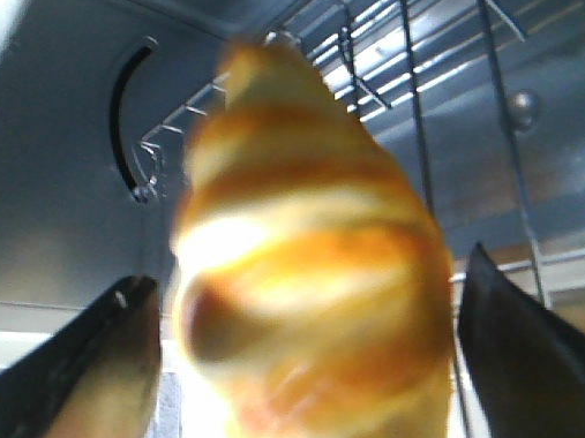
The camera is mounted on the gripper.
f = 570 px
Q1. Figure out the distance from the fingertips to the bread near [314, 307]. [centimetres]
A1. 0.3 cm

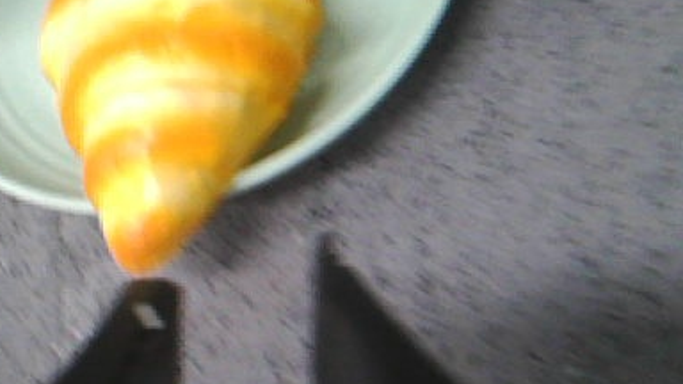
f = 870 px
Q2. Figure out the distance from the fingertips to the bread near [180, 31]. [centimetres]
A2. 11.9 cm

